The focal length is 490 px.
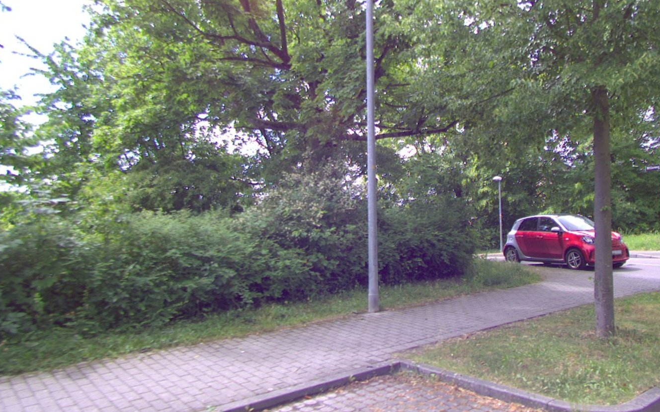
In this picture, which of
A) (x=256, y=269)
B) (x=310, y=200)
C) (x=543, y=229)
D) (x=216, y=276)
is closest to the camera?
(x=216, y=276)

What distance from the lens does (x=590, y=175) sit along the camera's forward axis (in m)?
26.1

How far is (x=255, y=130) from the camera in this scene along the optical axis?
1016 inches

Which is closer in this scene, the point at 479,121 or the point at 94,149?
the point at 479,121

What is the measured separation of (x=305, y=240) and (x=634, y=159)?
26.9m

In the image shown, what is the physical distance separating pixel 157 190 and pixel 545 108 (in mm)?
12257

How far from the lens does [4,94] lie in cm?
828

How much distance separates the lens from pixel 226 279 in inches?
252

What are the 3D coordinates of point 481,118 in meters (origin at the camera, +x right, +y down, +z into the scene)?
(2.16, -1.20, 6.95)

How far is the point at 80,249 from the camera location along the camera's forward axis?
556 cm

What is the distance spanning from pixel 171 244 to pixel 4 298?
1803 mm

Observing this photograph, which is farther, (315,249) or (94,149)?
(94,149)

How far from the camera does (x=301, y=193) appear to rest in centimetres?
841

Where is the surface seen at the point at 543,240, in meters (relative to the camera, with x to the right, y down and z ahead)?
(6.21, 0.96, 14.07)

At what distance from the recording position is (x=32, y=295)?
5299 millimetres

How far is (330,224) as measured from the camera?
8812 millimetres

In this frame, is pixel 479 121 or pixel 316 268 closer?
pixel 479 121

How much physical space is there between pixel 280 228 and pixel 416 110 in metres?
6.59

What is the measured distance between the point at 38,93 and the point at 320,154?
14.4 meters

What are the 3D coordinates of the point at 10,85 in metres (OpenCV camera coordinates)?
(-5.25, -1.92, 8.31)

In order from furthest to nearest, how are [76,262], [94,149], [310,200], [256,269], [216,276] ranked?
[94,149] > [310,200] > [256,269] > [216,276] > [76,262]

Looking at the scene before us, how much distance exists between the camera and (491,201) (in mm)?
27854

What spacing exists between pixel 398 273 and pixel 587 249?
21.9 feet
